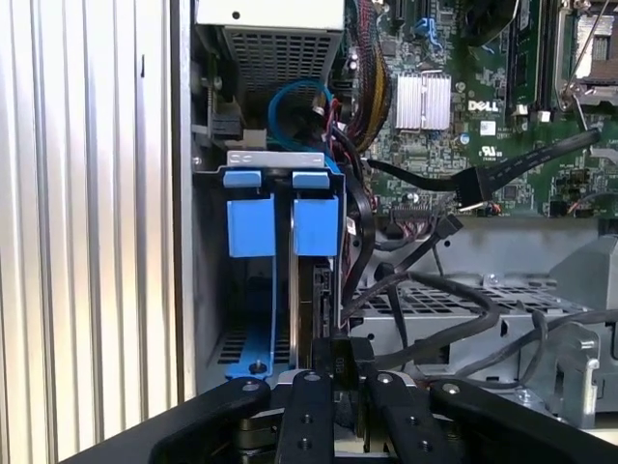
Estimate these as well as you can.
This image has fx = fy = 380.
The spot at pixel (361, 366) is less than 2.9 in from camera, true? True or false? False.
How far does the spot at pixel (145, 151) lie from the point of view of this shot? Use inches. 12.5 in.
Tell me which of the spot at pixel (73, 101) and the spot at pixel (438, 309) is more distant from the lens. The spot at pixel (73, 101).
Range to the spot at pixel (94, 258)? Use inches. 12.7 in.
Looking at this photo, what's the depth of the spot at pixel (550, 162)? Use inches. 12.8 in.
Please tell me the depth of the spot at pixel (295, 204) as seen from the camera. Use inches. 6.8 in.
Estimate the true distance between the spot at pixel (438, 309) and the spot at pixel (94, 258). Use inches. 11.0 in.
